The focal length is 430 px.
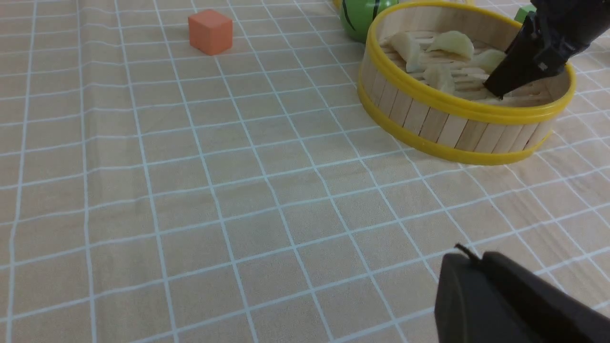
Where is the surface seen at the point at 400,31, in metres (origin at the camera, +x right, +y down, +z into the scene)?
(0.112, -0.177, 0.524)

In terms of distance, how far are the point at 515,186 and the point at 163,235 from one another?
0.32 meters

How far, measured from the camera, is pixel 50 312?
279mm

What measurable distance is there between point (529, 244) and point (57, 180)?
0.40 m

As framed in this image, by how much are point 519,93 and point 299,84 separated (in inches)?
9.64

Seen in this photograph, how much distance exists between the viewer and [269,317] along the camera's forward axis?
0.966 ft

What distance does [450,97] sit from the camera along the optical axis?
0.39 metres

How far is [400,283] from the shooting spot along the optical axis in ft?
1.07

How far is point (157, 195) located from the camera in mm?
355

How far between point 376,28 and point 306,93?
0.338ft

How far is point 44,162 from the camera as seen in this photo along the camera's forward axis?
1.194 feet

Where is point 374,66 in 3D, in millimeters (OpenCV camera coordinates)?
(68, -112, 439)

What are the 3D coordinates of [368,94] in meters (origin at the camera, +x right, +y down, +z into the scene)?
(0.065, -0.088, 0.461)

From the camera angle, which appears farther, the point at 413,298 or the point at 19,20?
the point at 19,20

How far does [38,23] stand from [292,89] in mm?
316

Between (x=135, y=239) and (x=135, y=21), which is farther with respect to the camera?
(x=135, y=21)

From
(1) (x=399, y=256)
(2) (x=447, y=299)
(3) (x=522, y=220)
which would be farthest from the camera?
(3) (x=522, y=220)

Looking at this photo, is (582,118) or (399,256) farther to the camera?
(582,118)

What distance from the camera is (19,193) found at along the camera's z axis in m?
0.34

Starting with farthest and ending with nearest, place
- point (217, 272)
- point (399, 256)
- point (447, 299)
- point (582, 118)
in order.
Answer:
1. point (582, 118)
2. point (399, 256)
3. point (217, 272)
4. point (447, 299)

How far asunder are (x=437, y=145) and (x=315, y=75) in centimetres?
16.9

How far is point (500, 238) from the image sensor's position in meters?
0.37

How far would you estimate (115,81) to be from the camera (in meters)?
0.45
